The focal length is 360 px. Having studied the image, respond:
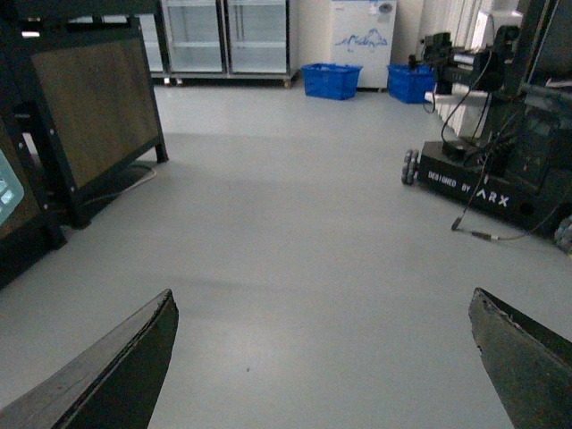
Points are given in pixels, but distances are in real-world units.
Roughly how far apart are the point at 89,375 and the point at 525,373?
90mm

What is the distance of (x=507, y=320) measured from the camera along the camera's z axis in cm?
8.5

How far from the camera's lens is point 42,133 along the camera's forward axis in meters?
1.121

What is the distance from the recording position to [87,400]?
6.2 centimetres

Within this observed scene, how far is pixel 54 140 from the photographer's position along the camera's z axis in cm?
114.8

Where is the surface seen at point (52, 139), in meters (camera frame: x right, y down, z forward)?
(-0.757, -0.255, 1.140)

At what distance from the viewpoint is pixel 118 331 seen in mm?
76

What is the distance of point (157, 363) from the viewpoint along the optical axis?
3.40 inches

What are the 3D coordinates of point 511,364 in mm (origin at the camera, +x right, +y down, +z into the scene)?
(51, 33, 80)

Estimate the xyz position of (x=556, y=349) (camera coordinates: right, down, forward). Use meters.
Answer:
(0.057, 0.028, 0.075)

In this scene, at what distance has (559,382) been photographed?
0.069 metres

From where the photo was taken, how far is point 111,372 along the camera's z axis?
68 mm

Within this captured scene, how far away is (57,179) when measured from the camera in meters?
1.201
